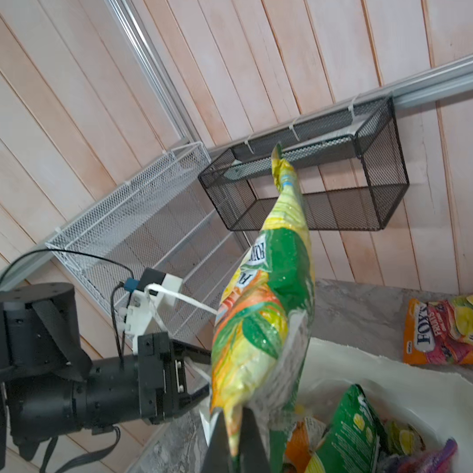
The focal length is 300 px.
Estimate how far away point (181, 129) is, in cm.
71.4
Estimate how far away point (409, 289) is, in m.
0.620
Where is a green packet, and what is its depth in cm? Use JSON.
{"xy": [341, 467], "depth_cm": 28.5}
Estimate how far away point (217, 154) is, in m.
0.665
